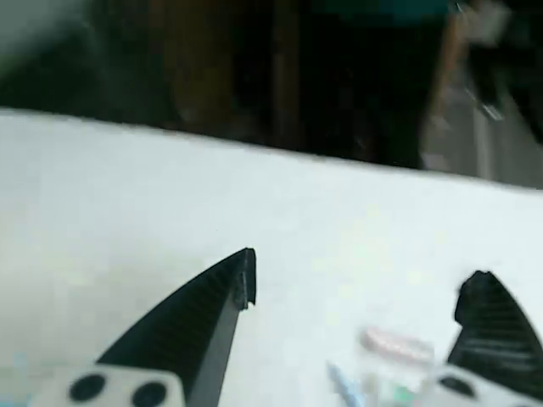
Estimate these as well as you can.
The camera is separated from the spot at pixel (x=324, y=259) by 38.0 centimeters.
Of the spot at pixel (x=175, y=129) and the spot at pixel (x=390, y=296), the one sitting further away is the spot at pixel (x=175, y=129).
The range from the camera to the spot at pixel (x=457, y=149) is 155.1 centimeters.
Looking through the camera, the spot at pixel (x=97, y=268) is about 39.5 centimeters away.
